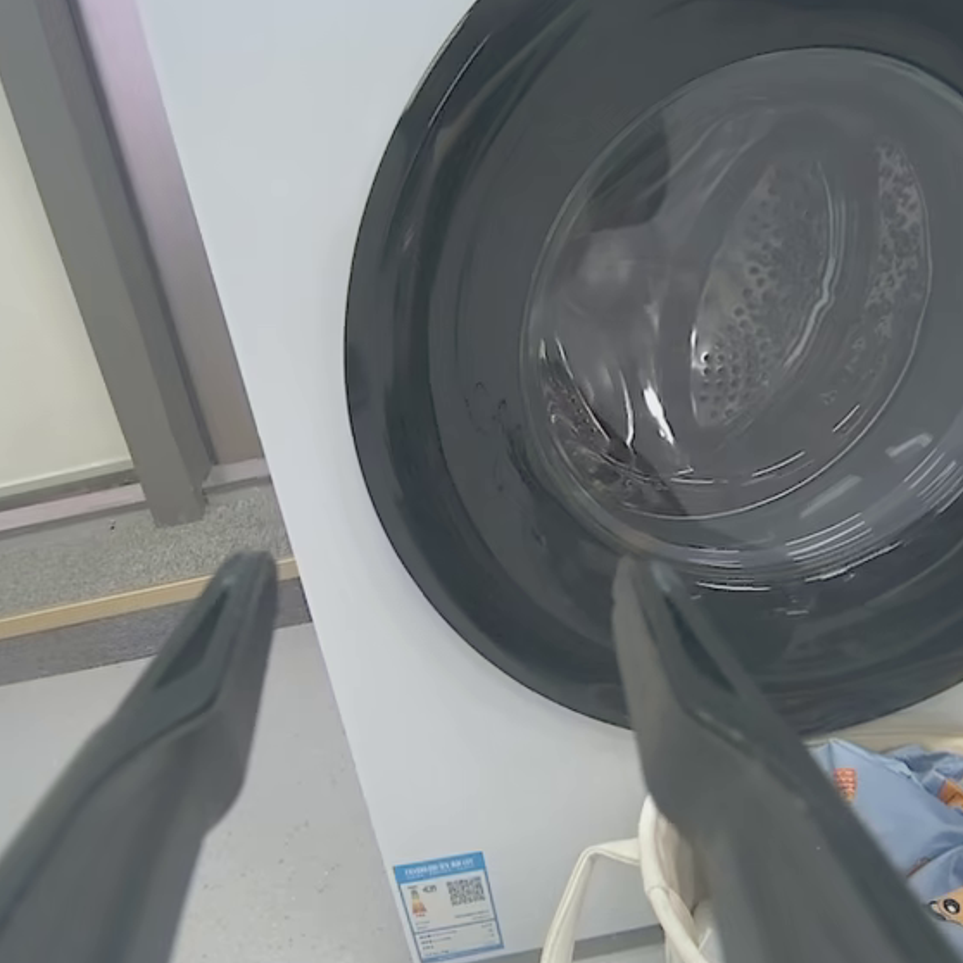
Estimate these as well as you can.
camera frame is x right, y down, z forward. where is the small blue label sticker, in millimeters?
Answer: (-20, 287, 607)
